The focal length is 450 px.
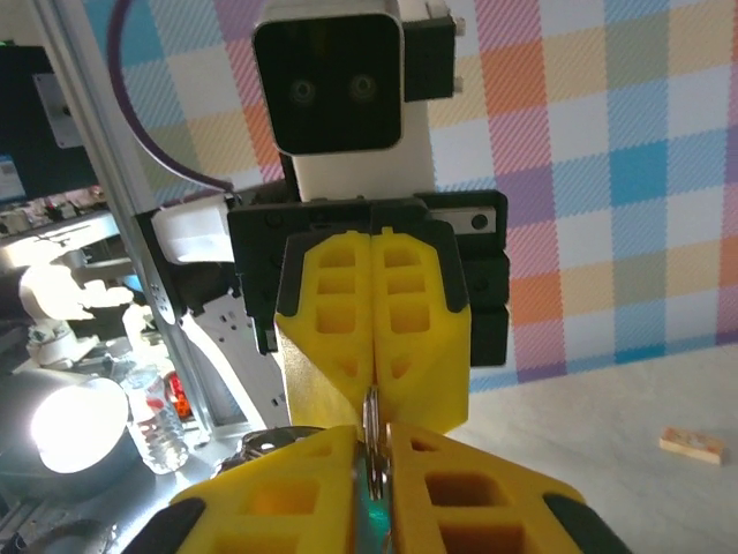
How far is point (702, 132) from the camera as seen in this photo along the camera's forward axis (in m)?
0.671

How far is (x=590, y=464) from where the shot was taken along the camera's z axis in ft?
1.861

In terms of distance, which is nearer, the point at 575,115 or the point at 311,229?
the point at 311,229

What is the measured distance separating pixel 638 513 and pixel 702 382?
0.280 m

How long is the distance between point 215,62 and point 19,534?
0.733 m

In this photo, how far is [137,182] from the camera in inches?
27.39

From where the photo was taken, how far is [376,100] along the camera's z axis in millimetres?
137

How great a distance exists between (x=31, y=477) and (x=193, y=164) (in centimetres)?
54.8

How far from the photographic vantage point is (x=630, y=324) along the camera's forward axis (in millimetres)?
781

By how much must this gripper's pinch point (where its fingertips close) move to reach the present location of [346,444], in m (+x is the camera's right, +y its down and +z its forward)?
(-0.005, -0.005, -0.012)

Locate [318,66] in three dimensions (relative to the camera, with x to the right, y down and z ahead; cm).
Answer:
(-1.3, -6.1, 13.0)

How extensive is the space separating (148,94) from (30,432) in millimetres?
484

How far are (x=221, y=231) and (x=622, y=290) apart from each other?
682 mm

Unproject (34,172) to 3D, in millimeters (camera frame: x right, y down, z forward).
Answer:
(-541, -174, 736)

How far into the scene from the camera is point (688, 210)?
2.339 ft

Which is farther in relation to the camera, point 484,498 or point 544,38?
point 544,38

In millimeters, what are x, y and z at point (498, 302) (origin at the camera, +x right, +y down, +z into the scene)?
(51, 9, 172)

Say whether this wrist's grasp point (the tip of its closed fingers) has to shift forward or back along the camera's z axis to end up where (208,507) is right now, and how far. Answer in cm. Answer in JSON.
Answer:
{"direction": "back", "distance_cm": 3.1}

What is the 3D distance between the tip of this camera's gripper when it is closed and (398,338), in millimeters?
27

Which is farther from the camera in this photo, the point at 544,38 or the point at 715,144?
the point at 715,144

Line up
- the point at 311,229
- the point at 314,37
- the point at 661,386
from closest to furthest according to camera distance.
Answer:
the point at 314,37 → the point at 311,229 → the point at 661,386

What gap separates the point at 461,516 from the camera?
0.060 m

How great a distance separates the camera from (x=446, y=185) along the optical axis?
69.2cm

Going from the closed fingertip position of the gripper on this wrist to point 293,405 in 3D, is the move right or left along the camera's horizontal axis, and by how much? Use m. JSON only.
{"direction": "left", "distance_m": 0.020}

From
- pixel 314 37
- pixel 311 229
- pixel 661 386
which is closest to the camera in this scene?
pixel 314 37

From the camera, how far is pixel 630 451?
1.875 ft

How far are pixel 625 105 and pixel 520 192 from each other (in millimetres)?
189
